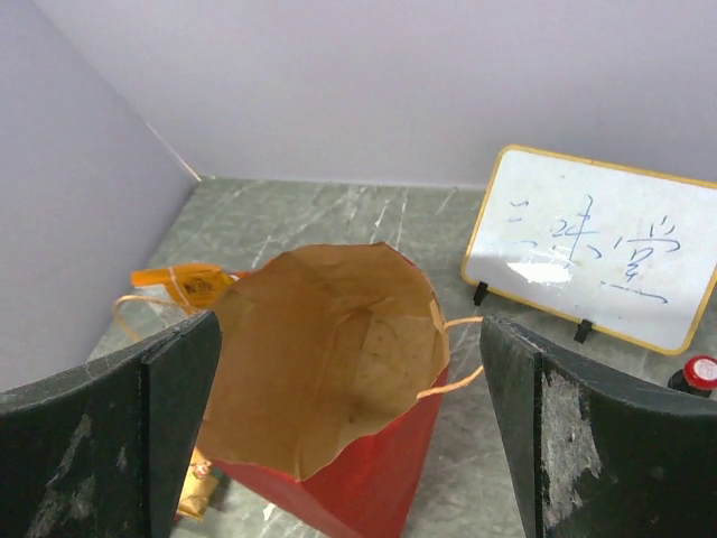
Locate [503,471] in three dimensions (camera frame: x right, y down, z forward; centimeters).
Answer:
(17.0, 25.5, 54.2)

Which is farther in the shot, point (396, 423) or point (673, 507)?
point (396, 423)

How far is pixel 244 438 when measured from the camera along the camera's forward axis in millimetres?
518

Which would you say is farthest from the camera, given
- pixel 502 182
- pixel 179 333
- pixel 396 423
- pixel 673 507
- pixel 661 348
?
pixel 502 182

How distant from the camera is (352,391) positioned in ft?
2.14

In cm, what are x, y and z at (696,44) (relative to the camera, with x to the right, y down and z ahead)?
(36.5, -24.5, 48.3)

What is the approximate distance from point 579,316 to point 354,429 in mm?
347

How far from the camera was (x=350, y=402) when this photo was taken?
0.65 metres

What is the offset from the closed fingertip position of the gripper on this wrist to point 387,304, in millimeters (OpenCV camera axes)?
(34, 42, 525)

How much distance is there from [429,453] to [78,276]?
29.30 inches

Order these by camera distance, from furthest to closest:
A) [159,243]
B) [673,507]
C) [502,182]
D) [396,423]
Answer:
1. [159,243]
2. [502,182]
3. [396,423]
4. [673,507]

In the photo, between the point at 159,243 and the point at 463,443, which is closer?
the point at 463,443

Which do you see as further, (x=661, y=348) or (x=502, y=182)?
(x=502, y=182)

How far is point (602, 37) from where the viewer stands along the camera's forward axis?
1.675 feet

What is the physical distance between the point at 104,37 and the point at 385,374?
76.2 cm

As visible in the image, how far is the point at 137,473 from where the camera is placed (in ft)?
0.31

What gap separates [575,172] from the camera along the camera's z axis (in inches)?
23.27

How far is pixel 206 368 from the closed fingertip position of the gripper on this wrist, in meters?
0.05

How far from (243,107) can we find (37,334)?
0.57 m

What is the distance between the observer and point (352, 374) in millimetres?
662

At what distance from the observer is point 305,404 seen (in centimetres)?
61.2

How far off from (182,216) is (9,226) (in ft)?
1.08

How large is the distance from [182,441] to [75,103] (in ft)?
3.07

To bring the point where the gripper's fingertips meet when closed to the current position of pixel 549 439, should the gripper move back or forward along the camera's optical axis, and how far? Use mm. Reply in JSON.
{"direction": "back", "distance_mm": 56}

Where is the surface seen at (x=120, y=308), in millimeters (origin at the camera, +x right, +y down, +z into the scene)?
(-515, 90, 913)

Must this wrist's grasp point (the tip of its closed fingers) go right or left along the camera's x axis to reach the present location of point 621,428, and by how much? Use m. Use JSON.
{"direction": "right", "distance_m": 0.042}

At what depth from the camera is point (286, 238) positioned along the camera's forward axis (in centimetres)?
87.0
